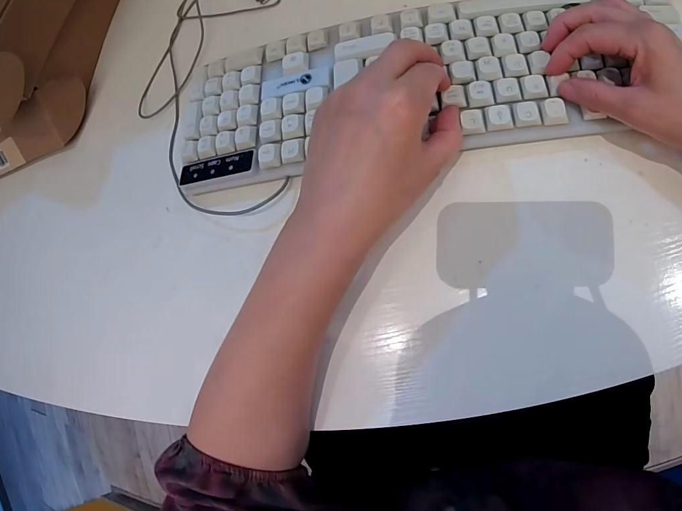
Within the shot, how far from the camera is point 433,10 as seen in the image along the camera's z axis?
10.18 inches

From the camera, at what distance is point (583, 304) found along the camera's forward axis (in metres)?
0.23

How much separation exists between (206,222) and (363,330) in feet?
0.53

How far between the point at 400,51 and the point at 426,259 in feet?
0.44

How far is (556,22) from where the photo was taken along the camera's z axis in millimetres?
209

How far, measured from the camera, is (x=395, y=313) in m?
0.27

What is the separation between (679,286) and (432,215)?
0.18 m

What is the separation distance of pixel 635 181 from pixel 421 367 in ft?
0.64

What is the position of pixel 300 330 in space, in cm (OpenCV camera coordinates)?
(-2.3, 4.2, 22.5)

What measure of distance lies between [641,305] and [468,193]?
0.14m

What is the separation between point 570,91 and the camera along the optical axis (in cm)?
21.2

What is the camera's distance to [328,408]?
28.2 cm

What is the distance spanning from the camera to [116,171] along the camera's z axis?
37.6 centimetres

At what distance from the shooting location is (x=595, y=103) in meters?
0.20

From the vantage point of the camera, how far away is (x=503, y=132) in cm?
24.1

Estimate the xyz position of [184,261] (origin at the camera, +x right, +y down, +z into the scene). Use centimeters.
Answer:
(-13.5, 0.8, 33.5)

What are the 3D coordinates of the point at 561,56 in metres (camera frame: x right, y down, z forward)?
(0.137, -0.125, 0.208)
